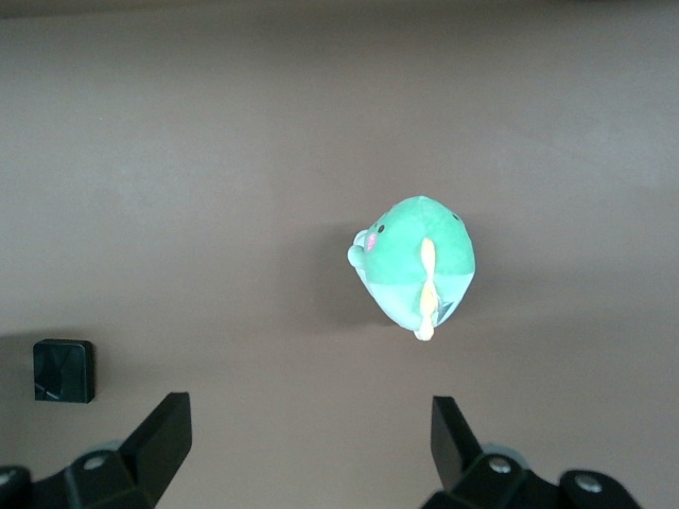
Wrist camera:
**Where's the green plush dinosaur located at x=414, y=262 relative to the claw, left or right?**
Relative to my fingers, the green plush dinosaur located at x=414, y=262 is on my right.

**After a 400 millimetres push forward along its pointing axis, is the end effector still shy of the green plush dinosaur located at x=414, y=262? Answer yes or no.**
no

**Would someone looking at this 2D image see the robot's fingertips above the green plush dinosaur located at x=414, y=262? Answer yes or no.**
No.

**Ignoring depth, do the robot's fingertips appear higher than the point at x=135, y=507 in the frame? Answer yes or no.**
Yes.

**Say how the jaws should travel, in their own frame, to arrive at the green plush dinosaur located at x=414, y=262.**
The hand-frame displacement from the fingertips to the green plush dinosaur located at x=414, y=262 is 75 millimetres to the right, 31 millimetres up and 199 millimetres forward.

